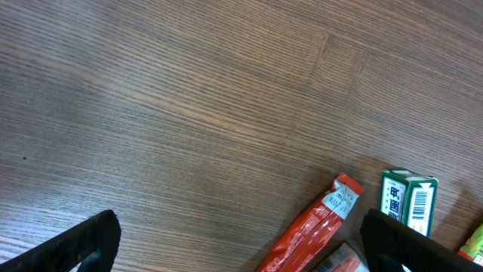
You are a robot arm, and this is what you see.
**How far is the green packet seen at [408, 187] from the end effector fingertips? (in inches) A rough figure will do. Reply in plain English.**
Distance from the claw tips to the green packet seen at [408, 187] is estimated at 6 in.

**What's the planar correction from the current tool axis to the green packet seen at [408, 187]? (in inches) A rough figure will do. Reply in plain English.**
To center the green packet seen at [408, 187] on the tool axis, the gripper moves 5 in to the right and 2 in down.

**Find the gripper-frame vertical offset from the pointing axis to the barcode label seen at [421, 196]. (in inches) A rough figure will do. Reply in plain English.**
The up/down offset of the barcode label seen at [421, 196] from the tool axis, in the gripper's frame, is 2 in down.

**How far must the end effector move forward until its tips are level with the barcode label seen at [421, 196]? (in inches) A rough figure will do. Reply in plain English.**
The approach-axis offset between the TCP and the barcode label seen at [421, 196] is 3 in.

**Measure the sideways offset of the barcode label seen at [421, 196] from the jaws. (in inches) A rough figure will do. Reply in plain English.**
Relative to the jaws, the side-to-side position of the barcode label seen at [421, 196] is 5 in to the right.

